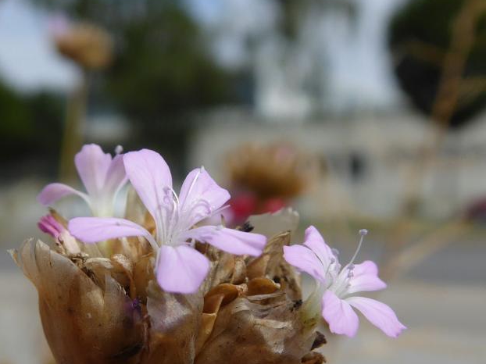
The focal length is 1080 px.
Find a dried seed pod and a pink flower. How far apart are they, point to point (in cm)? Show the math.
Dried seed pod: at (173, 340), depth ~ 6.0 cm
Pink flower: at (173, 222), depth ~ 6.3 cm
Gap across the image ~ 0.7 cm
Depth gap = 6.3 - 6.0 = 0.3 cm
Straight-line distance = sqrt(gap across the image**2 + depth gap**2) = sqrt(0.7**2 + 0.3**2) = 0.8 cm
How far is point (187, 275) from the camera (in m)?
0.057
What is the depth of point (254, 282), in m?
0.065
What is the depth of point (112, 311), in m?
0.061
